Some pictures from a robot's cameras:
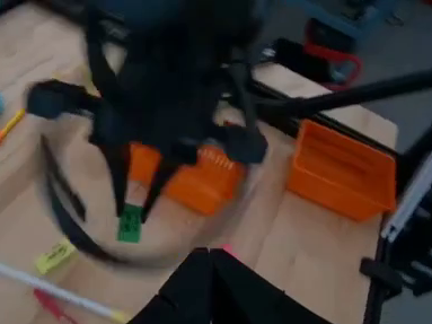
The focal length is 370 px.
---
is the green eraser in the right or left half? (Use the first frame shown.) left
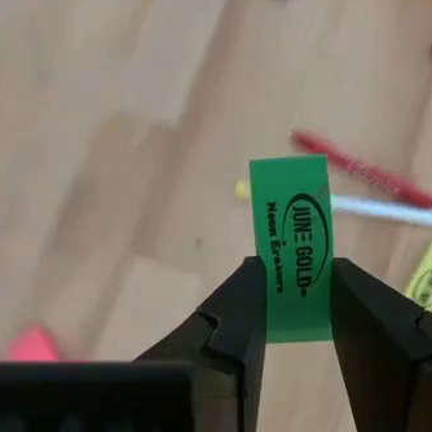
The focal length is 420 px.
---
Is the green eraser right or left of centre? right
